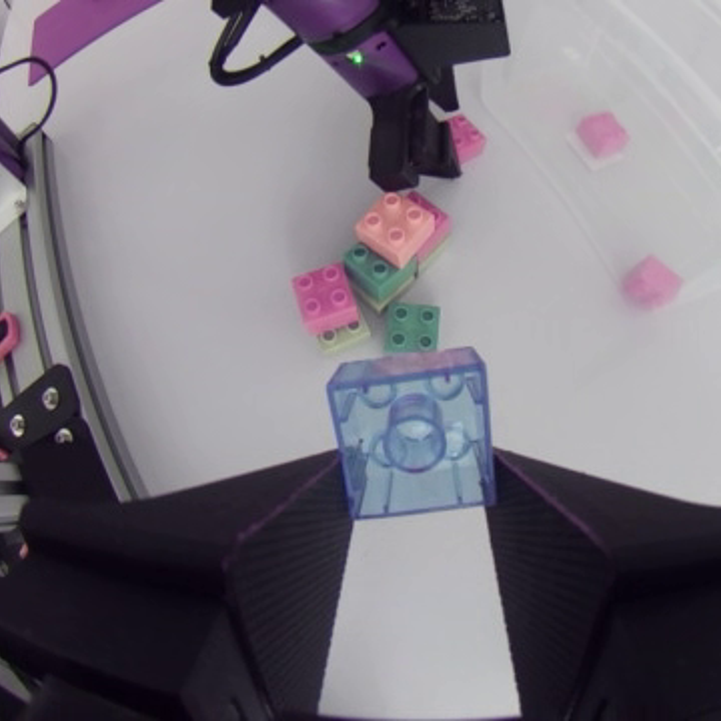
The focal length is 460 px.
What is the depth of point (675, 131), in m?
0.17
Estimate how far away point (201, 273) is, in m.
0.29
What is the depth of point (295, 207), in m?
0.31
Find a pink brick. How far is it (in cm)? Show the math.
Pixel: (327, 301)
Edges: (315, 272), (334, 329)
Size in the image = √((334 − 315)² + (329 − 272)²) = 60 px
Actual size ≈ 3.5 cm
Depth = focal length × actual size / size in the image = 460 × 3.5 / 60 = 26.8 cm
